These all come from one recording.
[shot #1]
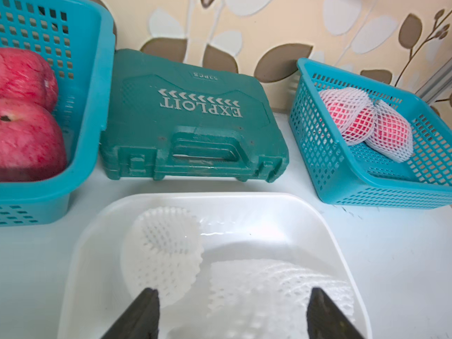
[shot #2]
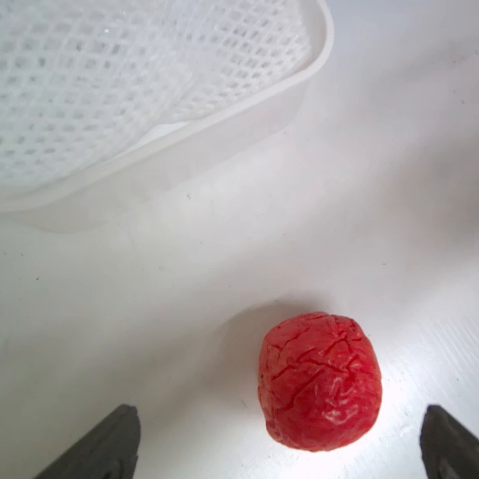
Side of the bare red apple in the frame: right.
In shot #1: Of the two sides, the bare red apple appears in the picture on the left.
